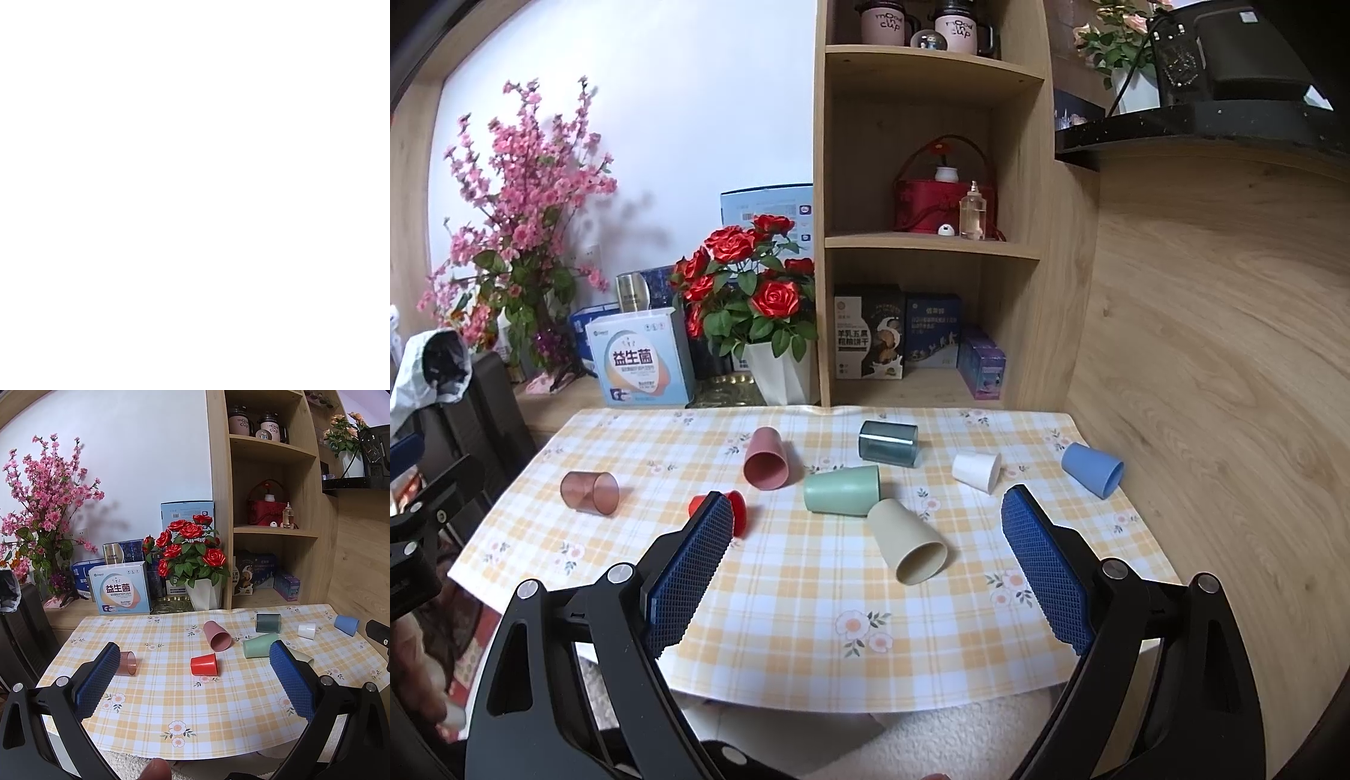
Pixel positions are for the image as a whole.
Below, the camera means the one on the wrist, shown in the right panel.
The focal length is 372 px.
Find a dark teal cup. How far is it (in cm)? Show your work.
Pixel: (889, 442)
Edges: (858, 440), (918, 447)
Span in pixels = √((918 − 858)² + (447 − 440)²) = 60 px
True span ≈ 9.9 cm
Depth = focal length × true span / span in pixels = 372 × 9.9 / 60 = 61.4 cm
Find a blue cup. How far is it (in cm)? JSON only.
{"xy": [1092, 469], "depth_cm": 52.4}
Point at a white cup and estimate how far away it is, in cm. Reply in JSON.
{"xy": [977, 472], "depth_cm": 54.0}
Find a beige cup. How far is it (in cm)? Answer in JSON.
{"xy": [909, 540], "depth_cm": 39.7}
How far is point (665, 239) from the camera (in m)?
0.920
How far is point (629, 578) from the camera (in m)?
0.066
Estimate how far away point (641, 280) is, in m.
0.806
